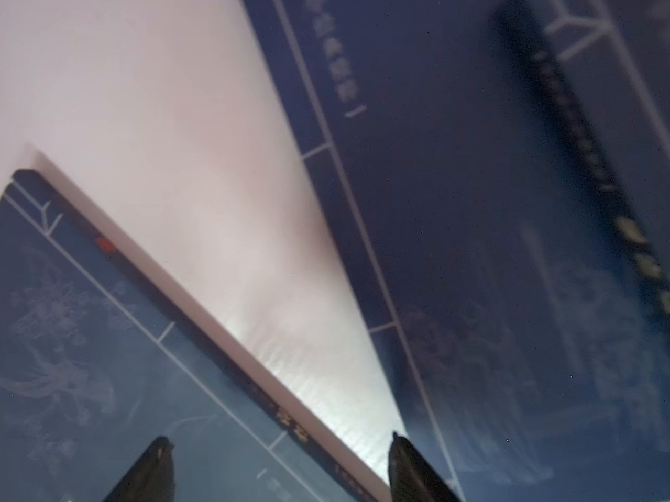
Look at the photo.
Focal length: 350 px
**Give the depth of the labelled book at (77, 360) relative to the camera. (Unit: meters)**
0.113m

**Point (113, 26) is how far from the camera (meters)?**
0.099m

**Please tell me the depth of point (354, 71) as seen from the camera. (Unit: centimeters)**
9.6cm

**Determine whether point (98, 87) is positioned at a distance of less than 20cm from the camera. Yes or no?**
yes

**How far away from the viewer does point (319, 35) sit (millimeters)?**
94mm

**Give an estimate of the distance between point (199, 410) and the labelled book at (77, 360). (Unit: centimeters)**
4.9cm

